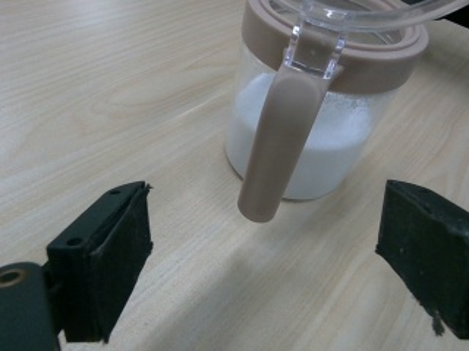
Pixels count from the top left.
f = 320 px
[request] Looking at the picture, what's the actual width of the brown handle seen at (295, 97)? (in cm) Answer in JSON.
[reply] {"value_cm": 1.7}
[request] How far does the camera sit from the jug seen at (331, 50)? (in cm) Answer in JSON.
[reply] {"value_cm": 9.7}
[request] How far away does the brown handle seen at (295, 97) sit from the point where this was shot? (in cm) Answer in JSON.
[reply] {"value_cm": 10.0}
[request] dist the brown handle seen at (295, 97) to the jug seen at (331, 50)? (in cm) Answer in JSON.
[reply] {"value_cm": 1.8}
